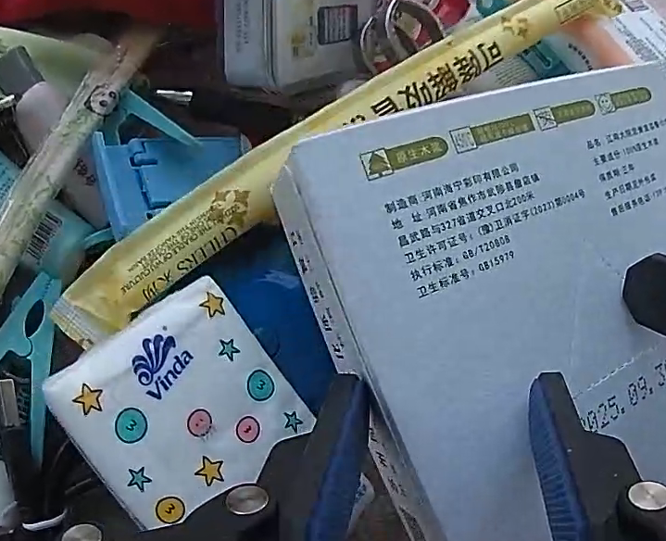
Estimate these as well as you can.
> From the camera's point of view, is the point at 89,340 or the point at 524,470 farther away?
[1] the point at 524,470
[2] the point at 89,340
[2] the point at 89,340
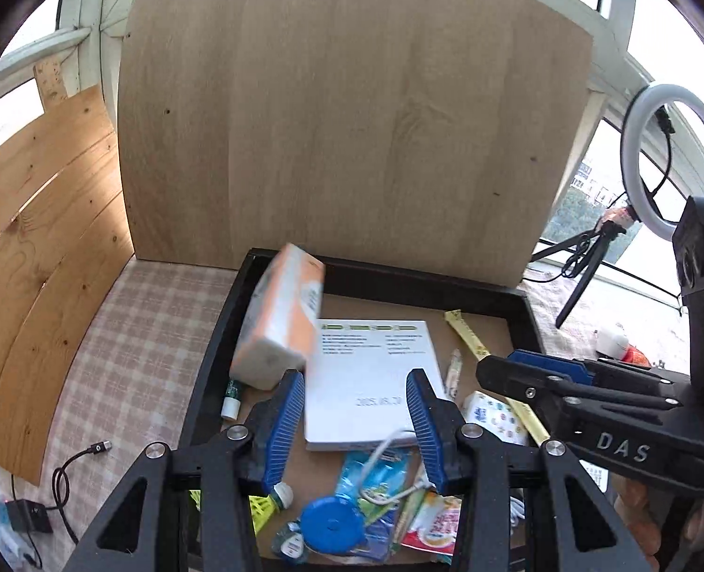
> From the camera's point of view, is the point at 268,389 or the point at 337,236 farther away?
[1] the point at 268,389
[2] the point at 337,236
[2] the point at 337,236
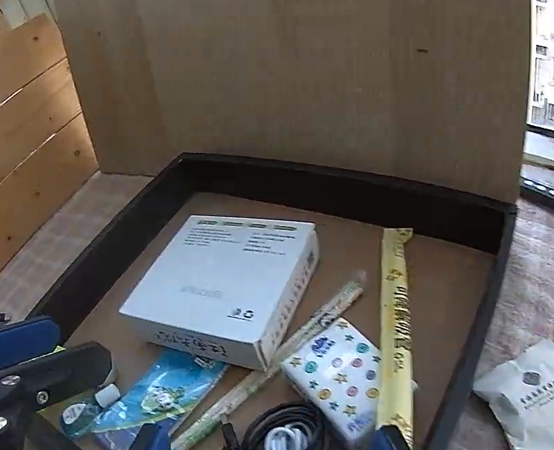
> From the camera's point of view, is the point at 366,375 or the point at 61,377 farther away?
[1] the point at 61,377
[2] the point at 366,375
[2] the point at 366,375
